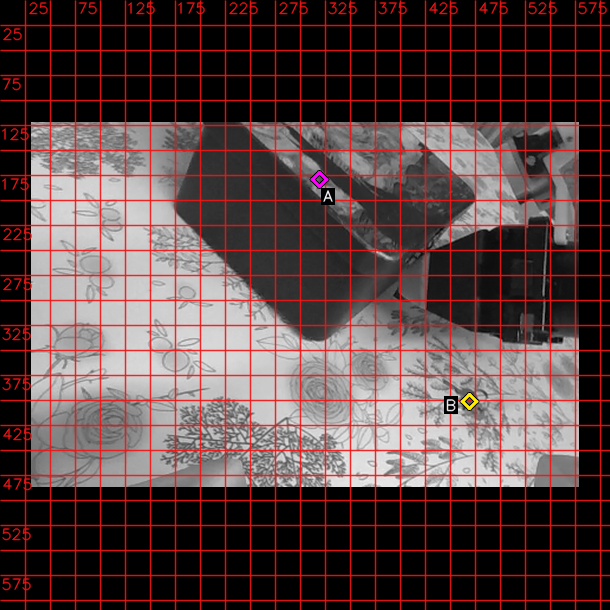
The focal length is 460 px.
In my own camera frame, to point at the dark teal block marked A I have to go up.
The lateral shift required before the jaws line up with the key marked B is 0.062 metres to the right.
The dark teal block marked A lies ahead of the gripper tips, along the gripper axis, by 0.175 metres.
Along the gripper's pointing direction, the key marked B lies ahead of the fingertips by 0.199 metres.
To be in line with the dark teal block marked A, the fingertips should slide 0.034 metres to the left.
